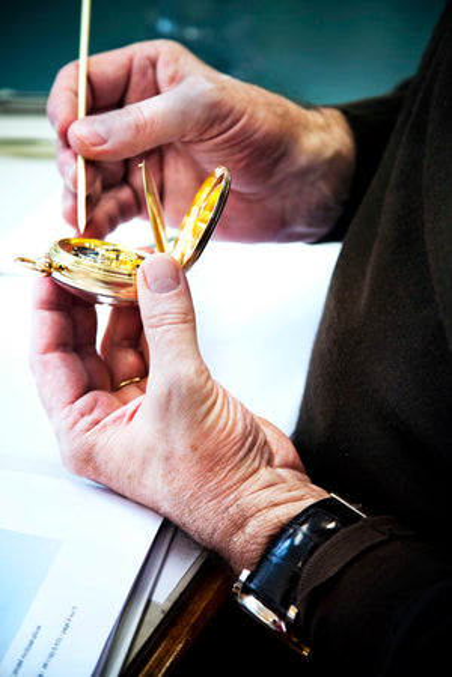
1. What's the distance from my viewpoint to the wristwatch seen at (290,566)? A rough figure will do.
37 centimetres.
